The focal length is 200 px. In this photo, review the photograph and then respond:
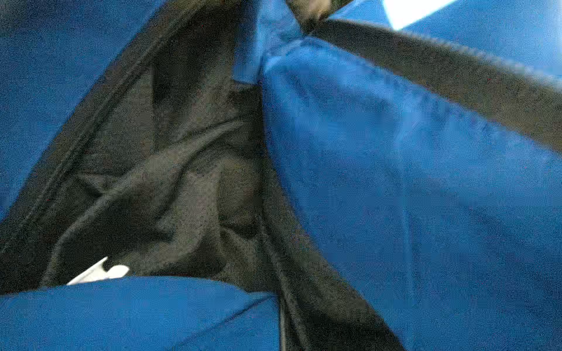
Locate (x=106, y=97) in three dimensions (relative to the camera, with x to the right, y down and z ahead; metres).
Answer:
(-0.060, -0.030, 0.069)

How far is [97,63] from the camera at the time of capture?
66mm

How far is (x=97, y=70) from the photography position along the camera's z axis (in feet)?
0.22

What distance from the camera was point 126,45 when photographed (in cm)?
6.6

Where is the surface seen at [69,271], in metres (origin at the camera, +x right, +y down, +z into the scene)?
(-0.085, 0.032, 0.080)

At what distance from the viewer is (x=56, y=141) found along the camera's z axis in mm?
66

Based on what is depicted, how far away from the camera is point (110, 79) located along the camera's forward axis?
0.07m

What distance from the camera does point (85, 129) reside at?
0.07 m

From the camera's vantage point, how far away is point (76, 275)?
0.08 meters

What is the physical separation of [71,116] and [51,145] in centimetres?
1.1

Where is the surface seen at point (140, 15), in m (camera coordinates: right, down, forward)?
(-0.045, -0.053, 0.065)

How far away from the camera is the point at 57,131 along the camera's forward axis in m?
0.07

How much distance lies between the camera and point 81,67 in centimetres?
6.4
